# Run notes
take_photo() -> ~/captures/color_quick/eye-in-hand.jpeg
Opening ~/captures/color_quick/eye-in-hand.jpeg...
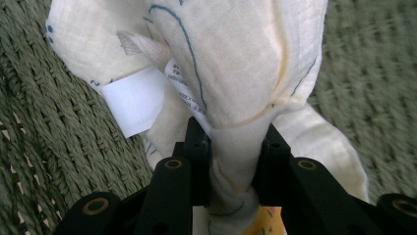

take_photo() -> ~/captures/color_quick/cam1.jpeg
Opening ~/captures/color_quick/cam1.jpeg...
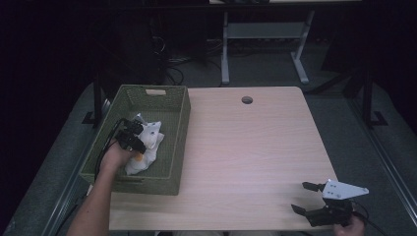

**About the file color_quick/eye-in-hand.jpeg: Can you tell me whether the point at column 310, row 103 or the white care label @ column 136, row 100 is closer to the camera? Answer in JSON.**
{"answer": "white care label @ column 136, row 100"}

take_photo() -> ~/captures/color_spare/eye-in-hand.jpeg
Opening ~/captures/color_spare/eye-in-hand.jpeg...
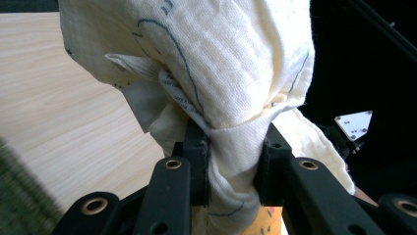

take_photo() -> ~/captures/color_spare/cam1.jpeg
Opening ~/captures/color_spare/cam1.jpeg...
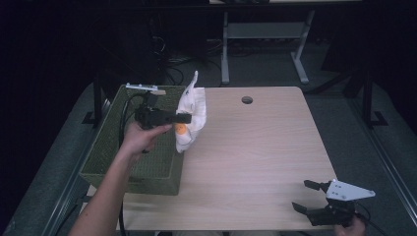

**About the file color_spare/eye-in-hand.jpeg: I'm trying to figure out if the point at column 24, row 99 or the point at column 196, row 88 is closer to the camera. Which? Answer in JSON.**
{"answer": "point at column 196, row 88"}

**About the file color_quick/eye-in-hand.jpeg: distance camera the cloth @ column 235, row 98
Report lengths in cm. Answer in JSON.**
{"answer_cm": 7.2}

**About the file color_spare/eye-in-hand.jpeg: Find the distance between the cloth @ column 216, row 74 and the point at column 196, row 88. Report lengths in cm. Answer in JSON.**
{"answer_cm": 0.9}

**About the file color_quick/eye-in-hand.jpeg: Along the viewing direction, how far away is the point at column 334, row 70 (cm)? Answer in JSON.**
{"answer_cm": 12.5}

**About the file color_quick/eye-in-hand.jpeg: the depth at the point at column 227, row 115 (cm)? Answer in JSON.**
{"answer_cm": 7.4}

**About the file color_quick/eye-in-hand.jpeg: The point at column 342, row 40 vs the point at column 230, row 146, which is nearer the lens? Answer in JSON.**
{"answer": "point at column 230, row 146"}

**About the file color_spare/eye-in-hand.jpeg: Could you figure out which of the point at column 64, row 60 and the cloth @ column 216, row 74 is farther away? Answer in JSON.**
{"answer": "point at column 64, row 60"}

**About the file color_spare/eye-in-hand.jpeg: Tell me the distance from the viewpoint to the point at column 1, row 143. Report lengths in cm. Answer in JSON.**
{"answer_cm": 23.8}

